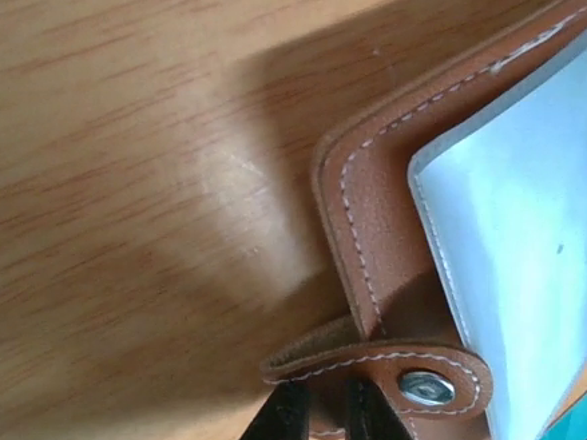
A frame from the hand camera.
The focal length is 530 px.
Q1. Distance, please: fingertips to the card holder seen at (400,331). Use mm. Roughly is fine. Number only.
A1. 21

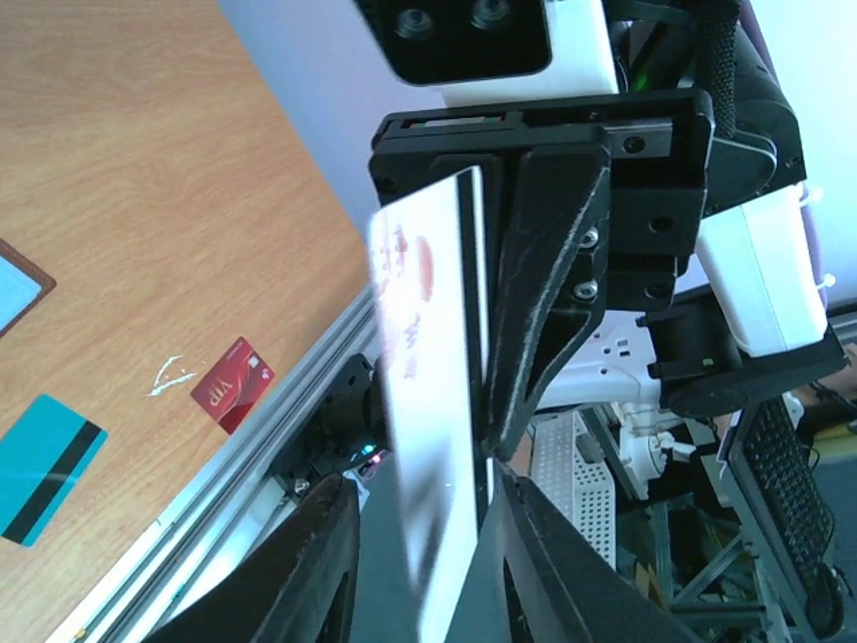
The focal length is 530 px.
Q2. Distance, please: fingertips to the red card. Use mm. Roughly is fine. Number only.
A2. 440

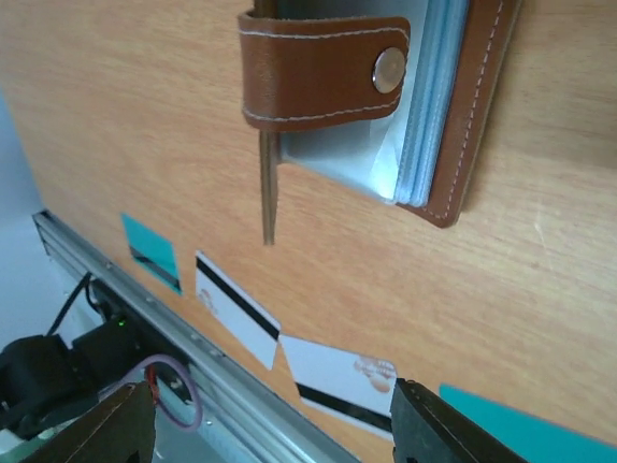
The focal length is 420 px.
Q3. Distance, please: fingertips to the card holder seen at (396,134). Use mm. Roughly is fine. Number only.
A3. 91

